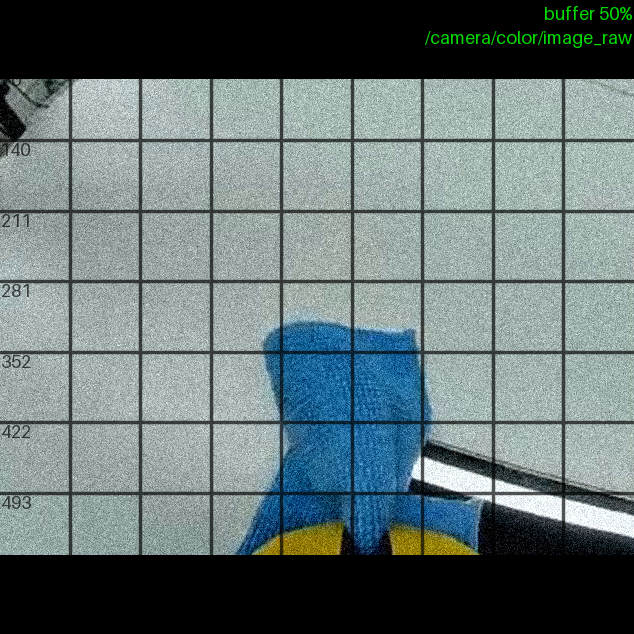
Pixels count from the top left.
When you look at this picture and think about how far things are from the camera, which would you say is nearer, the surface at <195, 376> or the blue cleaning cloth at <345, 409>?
The blue cleaning cloth at <345, 409>
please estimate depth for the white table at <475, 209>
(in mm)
191 mm
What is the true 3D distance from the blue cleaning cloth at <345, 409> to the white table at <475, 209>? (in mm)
137 mm
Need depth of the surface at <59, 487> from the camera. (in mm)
162 mm
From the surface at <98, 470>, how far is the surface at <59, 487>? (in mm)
30 mm
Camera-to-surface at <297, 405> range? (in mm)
118 mm
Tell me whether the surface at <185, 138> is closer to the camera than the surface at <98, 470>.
No
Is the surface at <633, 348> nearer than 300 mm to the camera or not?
Yes
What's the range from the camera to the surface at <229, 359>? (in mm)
176 mm
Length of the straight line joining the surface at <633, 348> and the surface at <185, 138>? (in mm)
318 mm
